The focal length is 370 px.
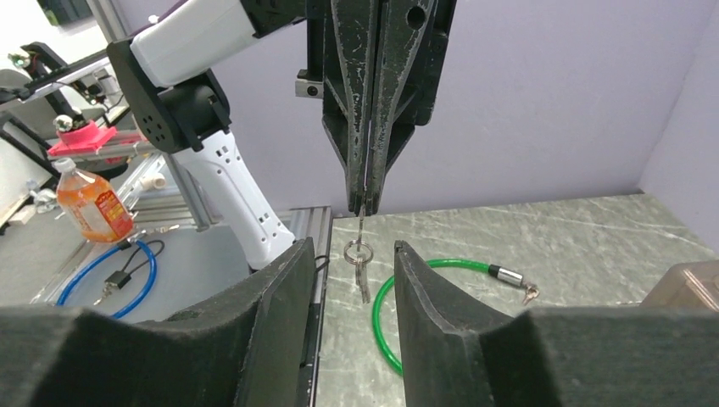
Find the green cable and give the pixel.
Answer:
(462,265)

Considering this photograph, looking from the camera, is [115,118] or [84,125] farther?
[115,118]

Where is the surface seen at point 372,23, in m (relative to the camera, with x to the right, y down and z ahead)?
(0.003, -0.073, 0.150)

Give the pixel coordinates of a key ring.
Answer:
(357, 252)

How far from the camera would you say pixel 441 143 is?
769 mm

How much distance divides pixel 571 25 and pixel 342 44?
0.66 metres

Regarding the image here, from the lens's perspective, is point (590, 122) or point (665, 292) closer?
point (665, 292)

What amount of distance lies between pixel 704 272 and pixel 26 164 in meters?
3.58

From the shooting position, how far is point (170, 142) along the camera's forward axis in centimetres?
42.0

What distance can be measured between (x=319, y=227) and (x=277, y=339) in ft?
2.39

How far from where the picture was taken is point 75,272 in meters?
0.77

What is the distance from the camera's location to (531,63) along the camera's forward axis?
26.50 inches

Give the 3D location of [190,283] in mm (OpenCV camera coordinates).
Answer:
(-340, 158, 708)

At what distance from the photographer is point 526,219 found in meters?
0.77

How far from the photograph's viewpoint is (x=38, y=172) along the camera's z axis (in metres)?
2.70

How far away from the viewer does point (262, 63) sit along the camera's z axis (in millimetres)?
662

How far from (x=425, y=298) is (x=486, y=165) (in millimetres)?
765

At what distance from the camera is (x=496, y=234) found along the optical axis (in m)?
0.75
